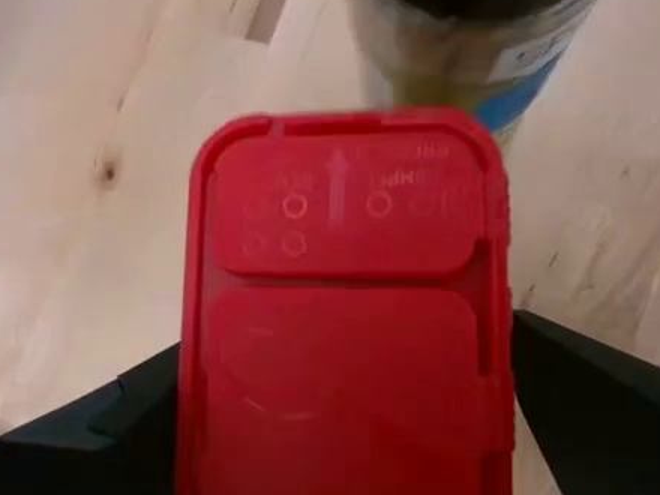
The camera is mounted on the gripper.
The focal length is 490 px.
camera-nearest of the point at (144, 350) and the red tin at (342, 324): The red tin at (342, 324).
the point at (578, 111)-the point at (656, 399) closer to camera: The point at (656, 399).
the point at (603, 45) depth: 15.4cm.
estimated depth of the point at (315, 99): 16.5cm.
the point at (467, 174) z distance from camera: 7.4cm.
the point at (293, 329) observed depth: 7.3cm.
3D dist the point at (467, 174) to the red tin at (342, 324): 2.9cm.
